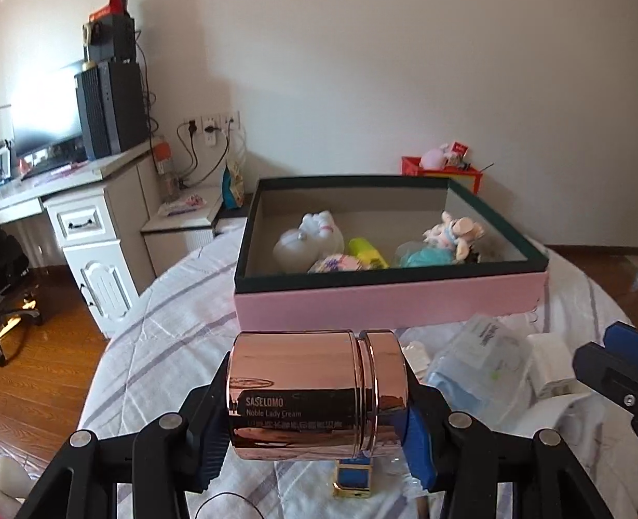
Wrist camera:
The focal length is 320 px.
the surface at (93, 157) → the surface at (342, 80) length - 105.3 cm
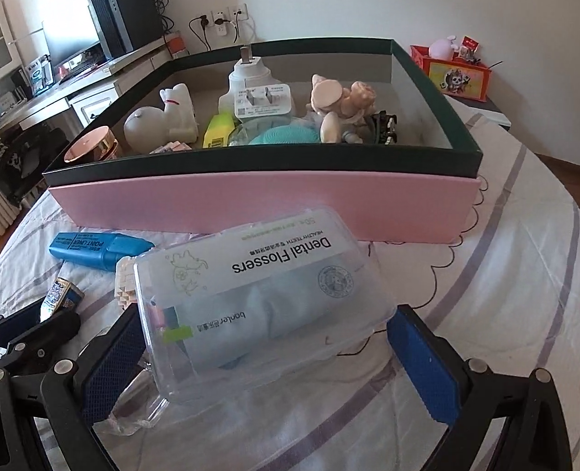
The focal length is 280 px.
the surface at (231, 233) → the surface at (78, 212) length - 15.2 cm
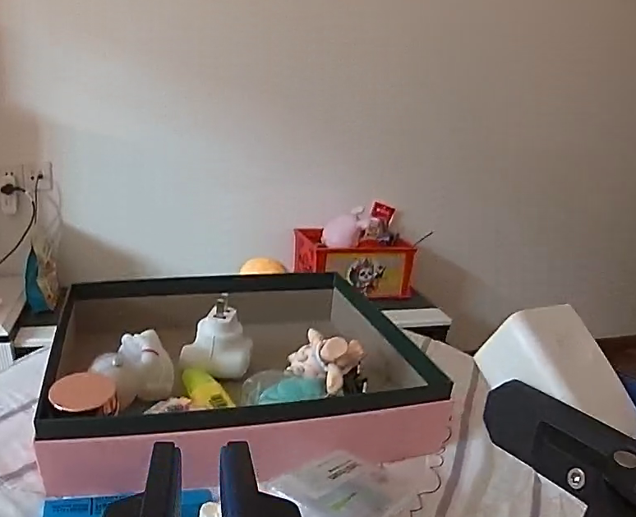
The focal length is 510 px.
the surface at (533, 24) → the surface at (503, 302) length - 110.1 cm
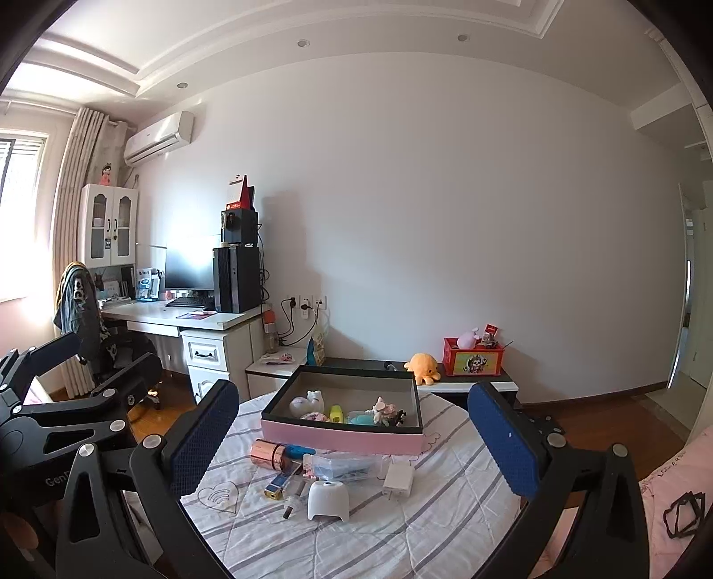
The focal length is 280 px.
the surface at (299, 86) → the surface at (513, 392) length - 238.0 cm
